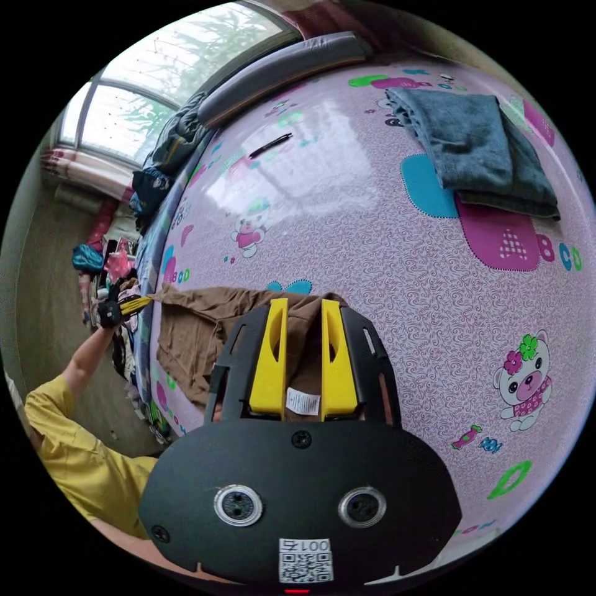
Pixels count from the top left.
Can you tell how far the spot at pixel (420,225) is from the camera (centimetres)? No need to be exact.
20
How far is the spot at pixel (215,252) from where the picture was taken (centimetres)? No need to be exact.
45
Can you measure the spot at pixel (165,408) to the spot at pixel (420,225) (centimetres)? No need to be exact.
112
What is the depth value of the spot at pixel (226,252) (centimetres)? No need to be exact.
42
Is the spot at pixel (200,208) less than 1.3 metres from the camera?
Yes.
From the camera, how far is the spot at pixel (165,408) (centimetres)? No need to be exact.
61
